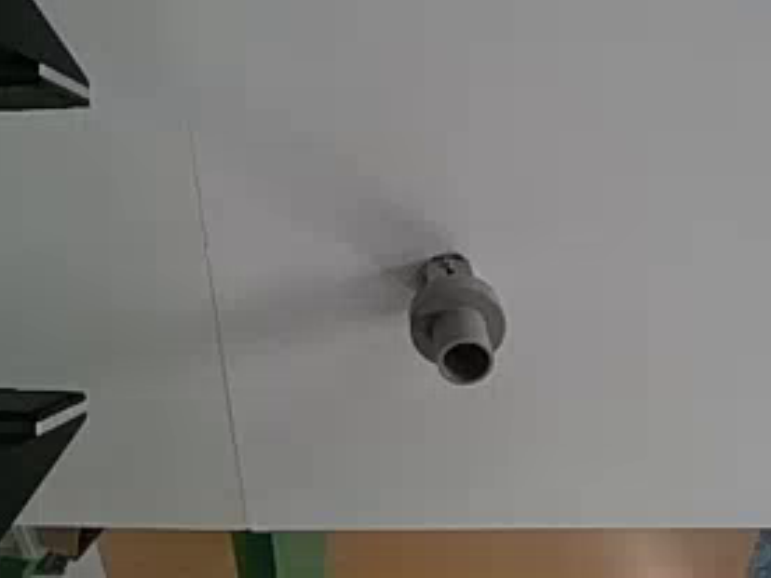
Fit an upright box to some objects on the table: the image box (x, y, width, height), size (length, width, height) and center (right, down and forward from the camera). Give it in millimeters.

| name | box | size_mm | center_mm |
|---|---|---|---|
| gray metal pipe fitting | [411, 254, 95, 131] | [63, 58, 126] | [48, 9, 440] |

